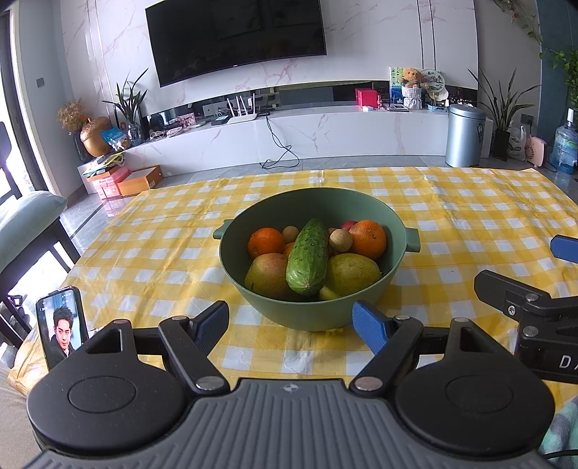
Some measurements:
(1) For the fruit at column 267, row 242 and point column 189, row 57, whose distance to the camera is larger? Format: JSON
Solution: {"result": "point column 189, row 57"}
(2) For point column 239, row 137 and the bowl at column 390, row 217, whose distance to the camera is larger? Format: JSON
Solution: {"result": "point column 239, row 137"}
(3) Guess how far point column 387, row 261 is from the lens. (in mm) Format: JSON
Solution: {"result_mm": 283}
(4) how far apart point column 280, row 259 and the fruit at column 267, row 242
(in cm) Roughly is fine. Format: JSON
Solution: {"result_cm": 4}
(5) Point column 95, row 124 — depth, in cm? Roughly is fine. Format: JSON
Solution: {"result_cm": 165}
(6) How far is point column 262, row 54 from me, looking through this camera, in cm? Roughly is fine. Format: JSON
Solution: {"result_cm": 147}
